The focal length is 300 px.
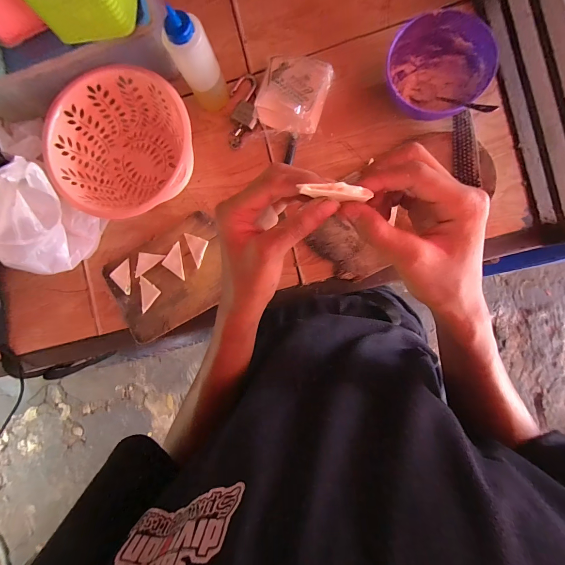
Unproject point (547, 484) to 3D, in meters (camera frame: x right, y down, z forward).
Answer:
(0.187, 0.142, 0.208)

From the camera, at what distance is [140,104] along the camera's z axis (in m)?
0.539

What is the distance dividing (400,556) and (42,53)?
81.4 cm

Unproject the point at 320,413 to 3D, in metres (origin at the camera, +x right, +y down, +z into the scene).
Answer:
(0.029, 0.101, 0.229)

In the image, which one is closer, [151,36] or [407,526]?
[407,526]

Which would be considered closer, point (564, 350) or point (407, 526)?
point (407, 526)

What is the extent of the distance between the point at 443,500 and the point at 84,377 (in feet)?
5.609

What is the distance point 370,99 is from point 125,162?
471mm

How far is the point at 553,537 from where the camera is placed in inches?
5.81

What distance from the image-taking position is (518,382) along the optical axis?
4.524ft

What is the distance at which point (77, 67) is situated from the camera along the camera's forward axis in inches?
18.28

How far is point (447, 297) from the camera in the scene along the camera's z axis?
0.208 meters

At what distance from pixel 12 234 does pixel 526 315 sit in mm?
1780

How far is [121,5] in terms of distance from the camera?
40.5cm

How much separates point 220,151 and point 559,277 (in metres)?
1.604

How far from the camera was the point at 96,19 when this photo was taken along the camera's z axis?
1.337 feet

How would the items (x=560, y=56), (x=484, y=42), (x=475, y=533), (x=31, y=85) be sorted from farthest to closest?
(x=31, y=85)
(x=484, y=42)
(x=560, y=56)
(x=475, y=533)

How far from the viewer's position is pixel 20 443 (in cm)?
152.5

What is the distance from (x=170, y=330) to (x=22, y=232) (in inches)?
10.09

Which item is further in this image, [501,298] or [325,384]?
[501,298]

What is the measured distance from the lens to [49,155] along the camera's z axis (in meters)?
0.486

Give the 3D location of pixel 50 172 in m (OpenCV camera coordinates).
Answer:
(-0.386, -0.183, 0.492)

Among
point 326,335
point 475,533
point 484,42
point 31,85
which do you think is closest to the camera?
point 475,533
